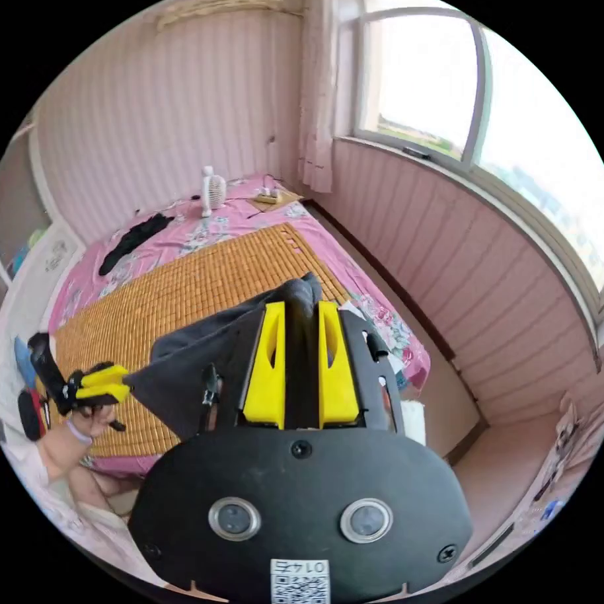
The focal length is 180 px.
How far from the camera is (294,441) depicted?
0.148ft

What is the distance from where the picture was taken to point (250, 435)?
4.6cm

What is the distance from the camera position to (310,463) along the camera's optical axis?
0.129 feet

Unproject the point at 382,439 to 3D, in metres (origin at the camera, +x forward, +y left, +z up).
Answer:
(0.044, -0.024, -0.042)

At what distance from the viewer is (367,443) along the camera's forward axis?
0.142 feet

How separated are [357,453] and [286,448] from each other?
0.020 meters

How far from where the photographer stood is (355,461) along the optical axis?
0.039 metres

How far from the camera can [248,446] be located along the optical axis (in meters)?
0.043

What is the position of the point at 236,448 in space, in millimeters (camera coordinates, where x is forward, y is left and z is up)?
(42, 19, -43)

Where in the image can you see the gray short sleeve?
(182, 370)

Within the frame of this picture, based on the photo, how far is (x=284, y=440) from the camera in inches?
1.78

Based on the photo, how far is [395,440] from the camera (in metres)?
0.043
